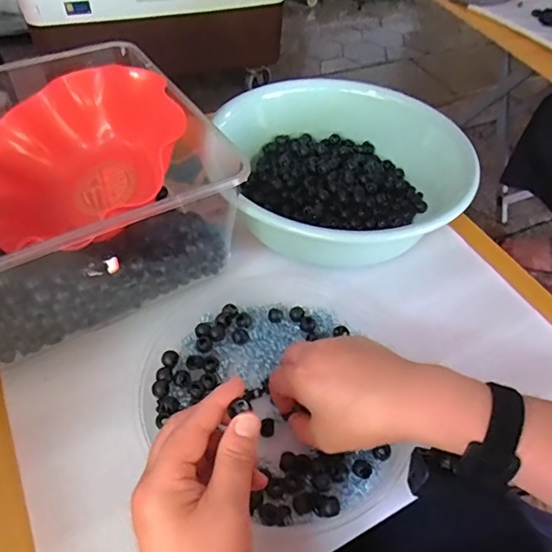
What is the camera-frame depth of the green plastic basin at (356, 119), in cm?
58.6
